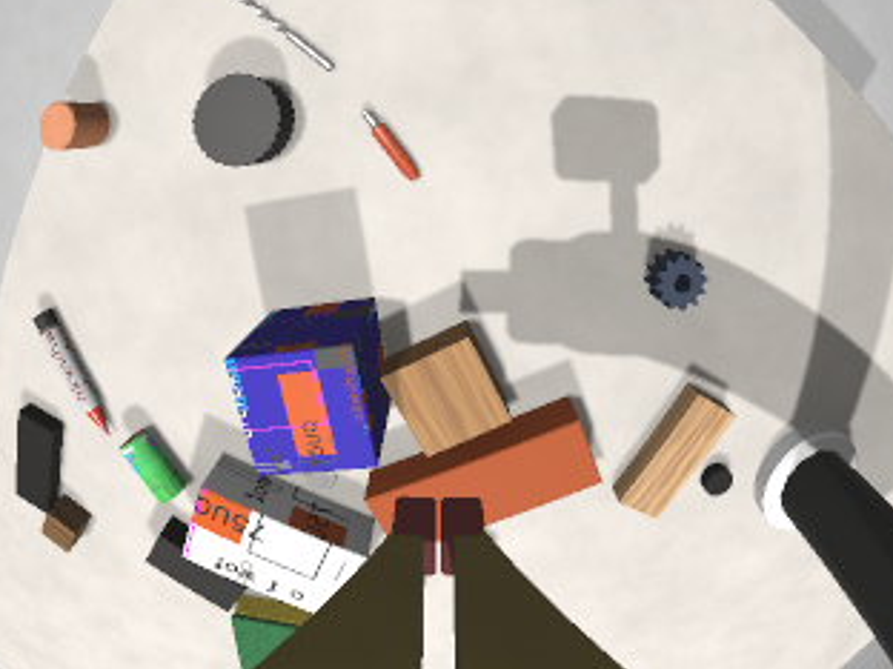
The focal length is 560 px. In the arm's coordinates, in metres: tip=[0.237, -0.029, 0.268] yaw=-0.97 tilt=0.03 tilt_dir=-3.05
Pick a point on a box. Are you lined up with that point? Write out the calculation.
Box: pixel (313, 387)
Spot straight below the gripper: (444, 280)
Gap right in the picture ≈ -0.062 m
Gap up in the picture ≈ -0.032 m
Picture right, in the arm's axes = (cos(yaw), sin(yaw)) = (cos(-0.97), sin(-0.97)) = (0.565, -0.825)
Picture up, in the arm's axes = (-sin(yaw), cos(yaw)) = (0.825, 0.565)
Move = gap right × picture right + gap up × picture up = -0.062 × (0.565, -0.825) + (-0.032) × (0.825, 0.565) = (-0.061, 0.033) m
Target = tip + move = (0.237, -0.029) + (-0.061, 0.033) = (0.176, 0.004) m
Length of the move = √((-0.061)² + 0.033²) = 0.069 m
Lined up (within 0.02 m)? 0.069 ≥ 0.02, so no
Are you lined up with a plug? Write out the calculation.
Plug: pixel (390, 147)
Spot straight below the gripper: (444, 280)
Gap right in the picture ≈ -0.030 m
Gap up in the picture ≈ 0.078 m
Picture right, in the arm's axes = (cos(yaw), sin(yaw)) = (cos(-0.97), sin(-0.97)) = (0.565, -0.825)
Picture up, in the arm's axes = (-sin(yaw), cos(yaw)) = (0.825, 0.565)
Move = gap right × picture right + gap up × picture up = -0.030 × (0.565, -0.825) + 0.078 × (0.825, 0.565) = (0.047, 0.069) m
Target = tip + move = (0.237, -0.029) + (0.047, 0.069) = (0.284, 0.040) m
Length of the move = √(0.047² + 0.069²) = 0.083 m
Lined up (within 0.02 m)? 0.083 ≥ 0.02, so no
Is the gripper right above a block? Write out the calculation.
Block: pixel (445, 390)
Spot straight below the gripper: (444, 280)
Gap right in the picture ≈ 0.000 m
Gap up in the picture ≈ -0.055 m
Picture right, in the arm's axes = (cos(yaw), sin(yaw)) = (cos(-0.97), sin(-0.97)) = (0.565, -0.825)
Picture up, in the arm's axes = (-sin(yaw), cos(yaw)) = (0.825, 0.565)
Move = gap right × picture right + gap up × picture up = 0.000 × (0.565, -0.825) + (-0.055) × (0.825, 0.565) = (-0.045, -0.031) m
Target = tip + move = (0.237, -0.029) + (-0.045, -0.031) = (0.192, -0.060) m
Length of the move = √((-0.045)² + (-0.031)²) = 0.055 m
Lined up (within 0.02 m)? 0.055 ≥ 0.02, so no
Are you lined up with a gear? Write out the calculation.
Gear: pixel (682, 284)
Spot straight below the gripper: (444, 280)
Gap right in the picture ≈ 0.142 m
Gap up in the picture ≈ 0.003 m
Picture right, in the arm's axes = (cos(yaw), sin(yaw)) = (cos(-0.97), sin(-0.97)) = (0.565, -0.825)
Picture up, in the arm's axes = (-sin(yaw), cos(yaw)) = (0.825, 0.565)
Move = gap right × picture right + gap up × picture up = 0.142 × (0.565, -0.825) + 0.003 × (0.825, 0.565) = (0.083, -0.115) m
Target = tip + move = (0.237, -0.029) + (0.083, -0.115) = (0.320, -0.144) m
Length of the move = √(0.083² + (-0.115)²) = 0.142 m
Lined up (within 0.02 m)? 0.142 ≥ 0.02, so no
